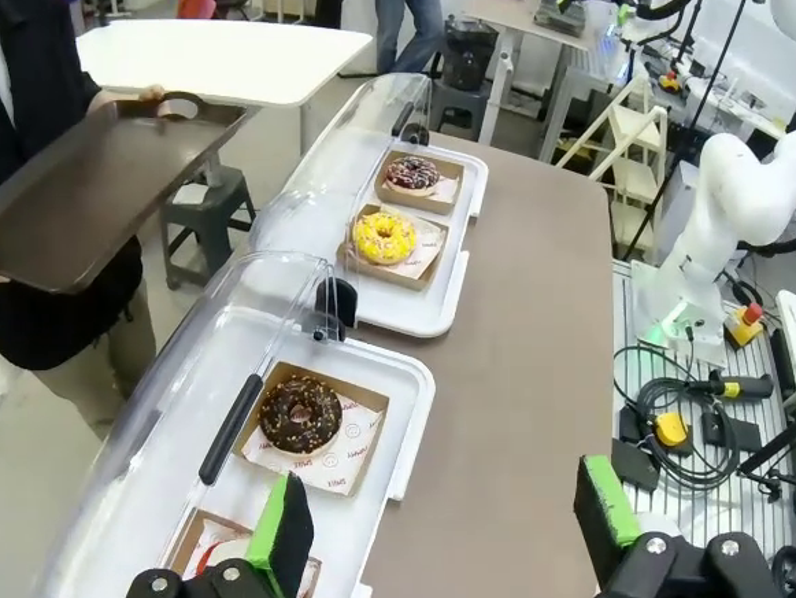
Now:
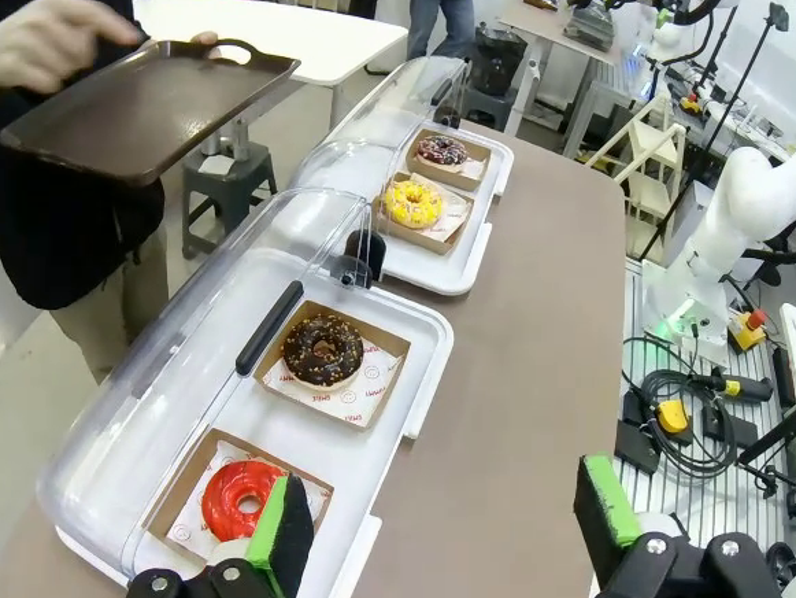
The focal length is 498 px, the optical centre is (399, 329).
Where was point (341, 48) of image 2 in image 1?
[305, 64]
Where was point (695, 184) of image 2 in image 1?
[681, 165]
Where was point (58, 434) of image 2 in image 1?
[61, 480]
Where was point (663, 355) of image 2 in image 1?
[658, 363]
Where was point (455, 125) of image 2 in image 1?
[424, 142]
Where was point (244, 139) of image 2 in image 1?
[216, 164]
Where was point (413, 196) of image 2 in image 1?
[383, 230]
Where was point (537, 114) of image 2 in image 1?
[515, 103]
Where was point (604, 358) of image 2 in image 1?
[595, 385]
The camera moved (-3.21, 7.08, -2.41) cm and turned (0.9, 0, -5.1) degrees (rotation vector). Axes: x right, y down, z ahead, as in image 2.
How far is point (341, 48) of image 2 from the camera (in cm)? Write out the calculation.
Same point in image 1: (305, 64)
Lens distortion: too large to triangulate
Depth by eye: about 124.4 cm
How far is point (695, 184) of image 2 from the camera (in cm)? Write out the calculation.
Same point in image 1: (681, 165)
Lens distortion: too large to triangulate
Depth by eye: about 188.8 cm
